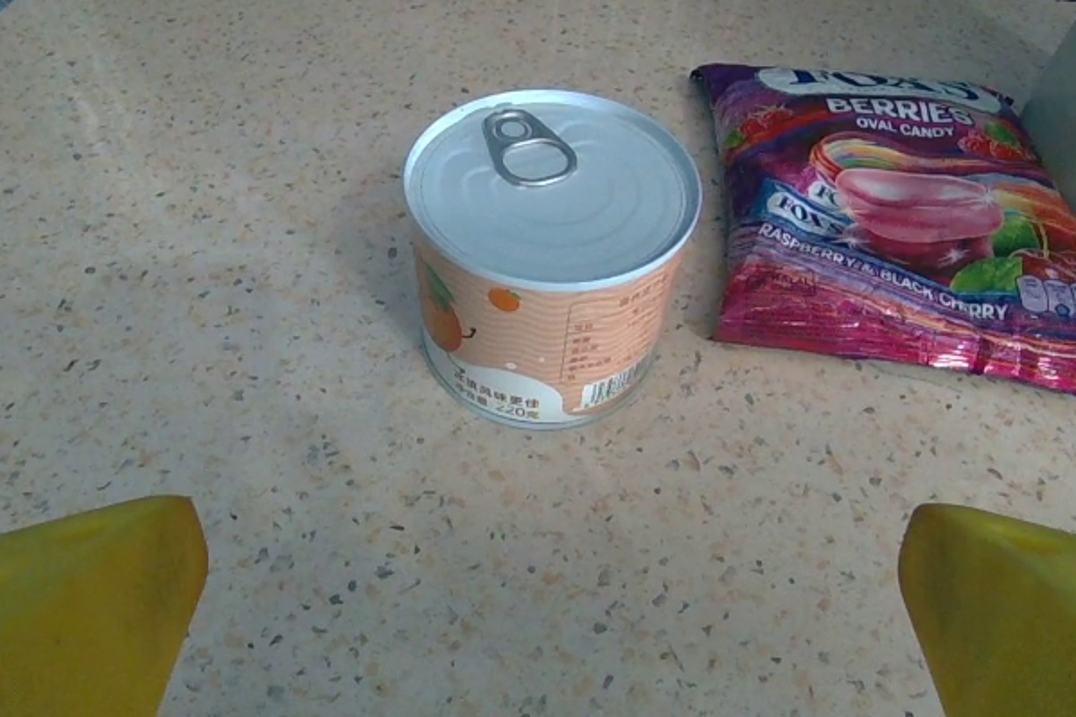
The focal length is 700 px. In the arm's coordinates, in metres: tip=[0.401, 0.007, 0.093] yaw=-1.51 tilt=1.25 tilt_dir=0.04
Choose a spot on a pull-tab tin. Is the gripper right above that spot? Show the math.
Pull-tab tin: pixel (554, 252)
Where the gripper would land: (522, 707)
Error right in the image ~ 0.002 m
Error up in the image ~ 0.079 m
Image right, in the arm's axes = (cos(yaw), sin(yaw)) = (cos(-1.51), sin(-1.51)) = (0.061, -0.998)
Image up, in the arm's axes = (-sin(yaw), cos(yaw)) = (0.998, 0.061)
Move = error right * image right + error up * image up = 0.002 * (0.061, -0.998) + 0.079 * (0.998, 0.061) = (0.079, 0.003) m
Goal = tip + move = (0.401, 0.007) + (0.079, 0.003) = (0.480, 0.010) m
Length of the move = sqrt(0.079**2 + 0.003**2) = 0.079 m
Lined up (within 0.02 m)? 0.079 >= 0.02, so no
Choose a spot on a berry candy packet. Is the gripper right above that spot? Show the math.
Berry candy packet: pixel (917, 223)
Where the gripper would land: (522, 707)
Error right in the image ~ 0.127 m
Error up in the image ~ 0.140 m
Image right, in the arm's axes = (cos(yaw), sin(yaw)) = (cos(-1.51), sin(-1.51)) = (0.061, -0.998)
Image up, in the arm's axes = (-sin(yaw), cos(yaw)) = (0.998, 0.061)
Move = error right * image right + error up * image up = 0.127 * (0.061, -0.998) + 0.140 * (0.998, 0.061) = (0.147, -0.118) m
Goal = tip + move = (0.401, 0.007) + (0.147, -0.118) = (0.548, -0.111) m
Length of the move = sqrt(0.147**2 + (-0.118)**2) = 0.189 m
Lined up (within 0.02 m)? 0.189 >= 0.02, so no
